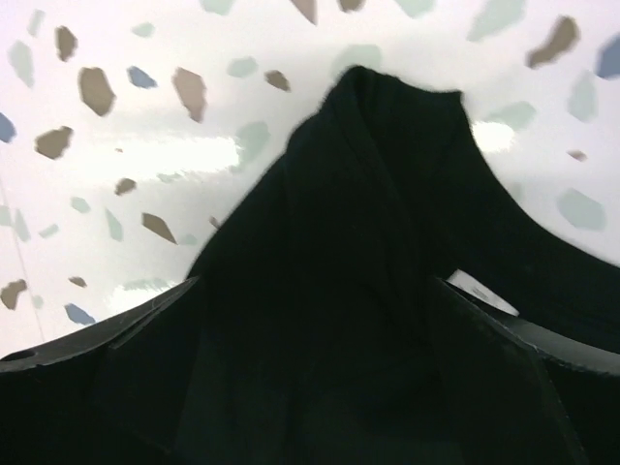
The z-distance from the camera to the surface at (393, 315) is 16 centimeters.
The z-distance from the camera to the surface at (173, 182) is 16 centimeters.
The z-distance from the camera to the surface at (520, 82) is 14 centimeters.
The z-distance from the camera to the surface at (604, 174) is 14 centimeters.
The z-distance from the camera to the surface at (24, 111) is 16 centimeters.
